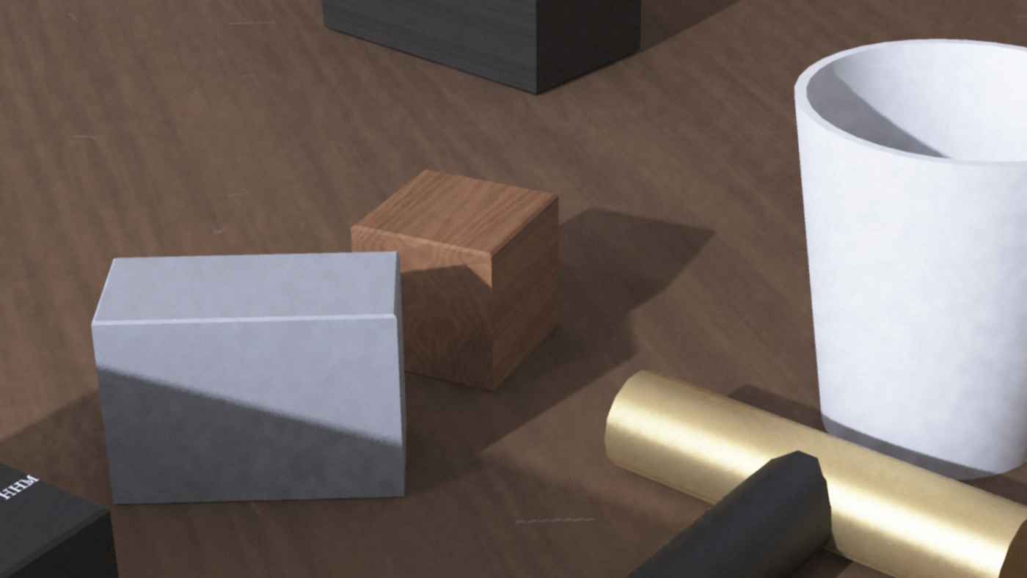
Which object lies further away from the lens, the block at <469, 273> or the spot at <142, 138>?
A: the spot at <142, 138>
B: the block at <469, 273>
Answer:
A
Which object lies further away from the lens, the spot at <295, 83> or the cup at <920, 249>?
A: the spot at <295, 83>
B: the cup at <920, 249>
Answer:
A
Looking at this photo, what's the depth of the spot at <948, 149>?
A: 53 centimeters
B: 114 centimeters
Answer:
A
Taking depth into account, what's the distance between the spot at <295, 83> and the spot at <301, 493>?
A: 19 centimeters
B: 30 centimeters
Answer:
B
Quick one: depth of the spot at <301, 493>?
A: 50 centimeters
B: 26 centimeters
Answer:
A
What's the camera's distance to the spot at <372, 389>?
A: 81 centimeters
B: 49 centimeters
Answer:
B
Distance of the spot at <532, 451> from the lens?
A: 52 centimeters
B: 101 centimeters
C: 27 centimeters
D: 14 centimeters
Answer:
A
